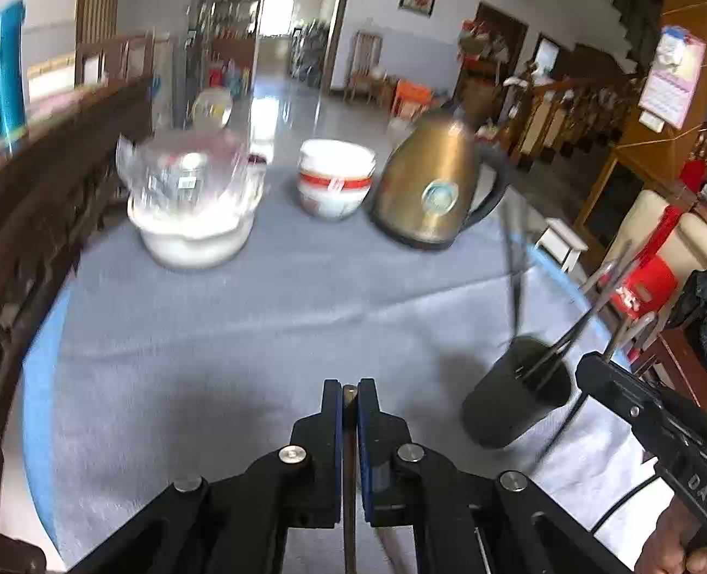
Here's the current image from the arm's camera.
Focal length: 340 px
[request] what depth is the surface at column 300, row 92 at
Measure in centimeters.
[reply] Around 393 cm.
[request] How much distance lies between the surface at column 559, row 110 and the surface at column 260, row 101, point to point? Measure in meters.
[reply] Around 3.25 m.
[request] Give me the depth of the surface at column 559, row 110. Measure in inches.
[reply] Around 98 in.
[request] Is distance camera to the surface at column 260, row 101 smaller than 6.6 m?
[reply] Yes.
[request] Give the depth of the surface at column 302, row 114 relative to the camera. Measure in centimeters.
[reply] Around 314 cm.
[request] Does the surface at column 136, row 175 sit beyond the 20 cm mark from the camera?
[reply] Yes.
